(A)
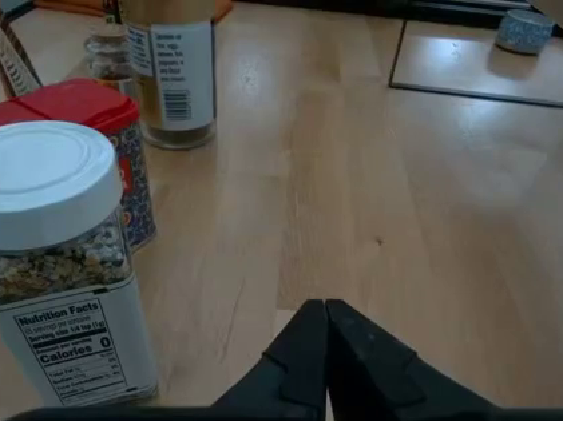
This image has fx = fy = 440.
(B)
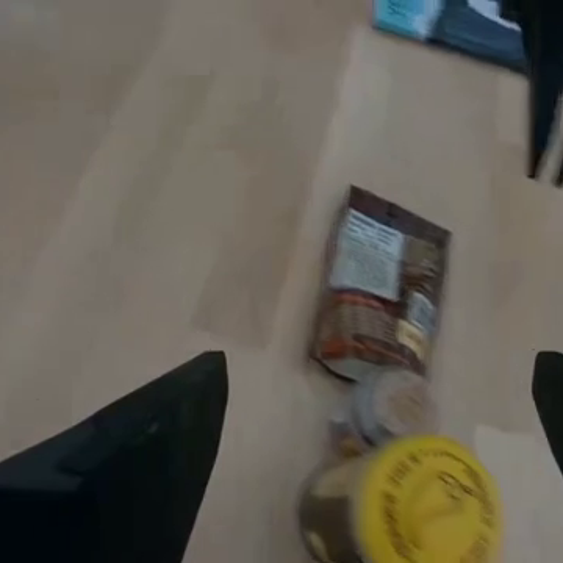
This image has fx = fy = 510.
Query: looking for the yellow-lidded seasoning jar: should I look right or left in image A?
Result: Left
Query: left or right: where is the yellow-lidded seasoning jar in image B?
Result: Right
